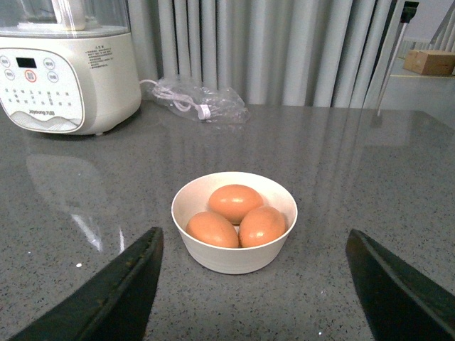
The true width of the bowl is 11.0cm.
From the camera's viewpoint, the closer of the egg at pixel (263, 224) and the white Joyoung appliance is the egg.
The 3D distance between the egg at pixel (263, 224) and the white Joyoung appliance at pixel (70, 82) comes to 37.8cm.
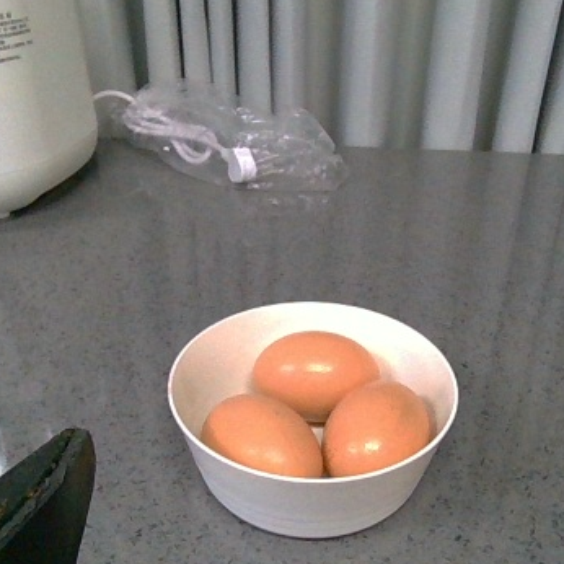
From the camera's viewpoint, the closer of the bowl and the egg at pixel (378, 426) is the egg.
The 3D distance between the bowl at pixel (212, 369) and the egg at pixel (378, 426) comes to 8.6cm.
